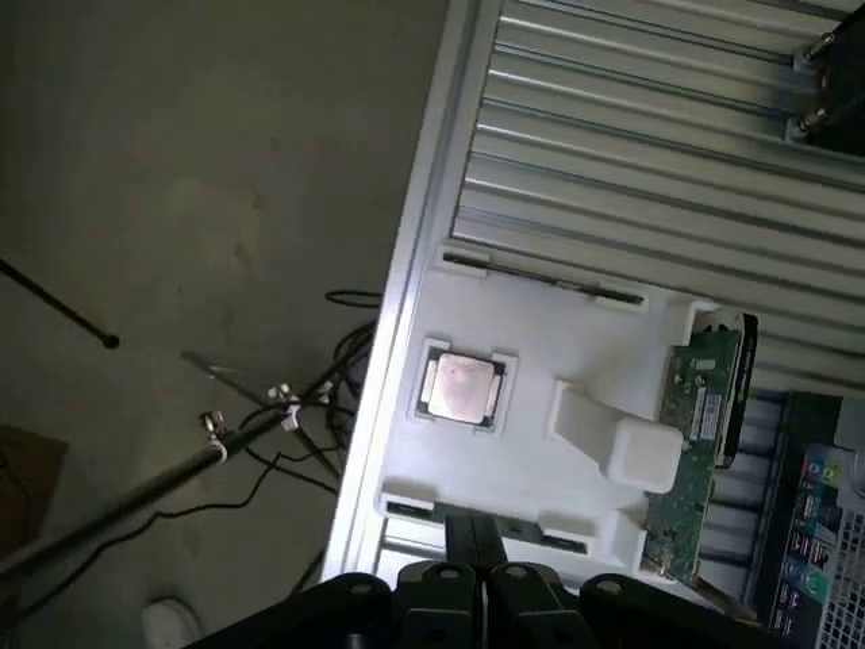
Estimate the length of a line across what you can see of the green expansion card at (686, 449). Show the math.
Actual size: about 14.5 cm
Opposite edges: (665, 572), (707, 333)
Size in pixels = sqrt((707 - 665)^2 + (572 - 333)^2) = 243 px
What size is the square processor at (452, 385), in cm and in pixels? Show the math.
Actual size: about 5.2 cm
Opposite edges: (423, 379), (499, 396)
Size in pixels = sqrt((499 - 423)^2 + (396 - 379)^2) = 78 px
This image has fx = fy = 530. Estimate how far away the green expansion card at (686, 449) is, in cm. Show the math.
Distance from the camera = focal length * actual size / size in pixels = 530 * 14.5 / 243 = 31.6 cm
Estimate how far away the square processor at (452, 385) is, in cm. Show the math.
Distance from the camera = focal length * actual size / size in pixels = 530 * 5.2 / 78 = 35.3 cm
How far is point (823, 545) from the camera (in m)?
0.328
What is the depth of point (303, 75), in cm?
124.4
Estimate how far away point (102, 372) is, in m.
1.226
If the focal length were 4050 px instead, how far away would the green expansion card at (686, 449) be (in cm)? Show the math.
Distance from the camera = focal length * actual size / size in pixels = 4050 * 14.5 / 243 = 241.7 cm
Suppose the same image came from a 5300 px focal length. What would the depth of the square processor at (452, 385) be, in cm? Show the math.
Distance from the camera = focal length * actual size / size in pixels = 5300 * 5.2 / 78 = 353.3 cm
